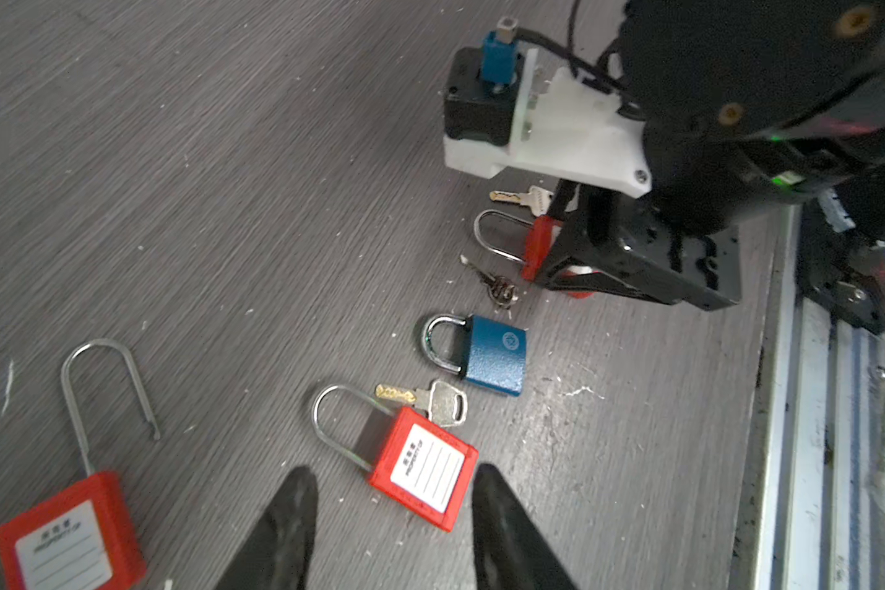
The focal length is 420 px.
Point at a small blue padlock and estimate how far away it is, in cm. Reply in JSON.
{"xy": [496, 343], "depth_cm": 24.3}
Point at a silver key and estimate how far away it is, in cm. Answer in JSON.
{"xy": [509, 197], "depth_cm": 30.1}
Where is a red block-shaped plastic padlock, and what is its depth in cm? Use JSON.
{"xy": [422, 473], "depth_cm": 20.4}
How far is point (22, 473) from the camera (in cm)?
19.0
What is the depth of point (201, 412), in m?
0.21
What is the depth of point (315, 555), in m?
0.20
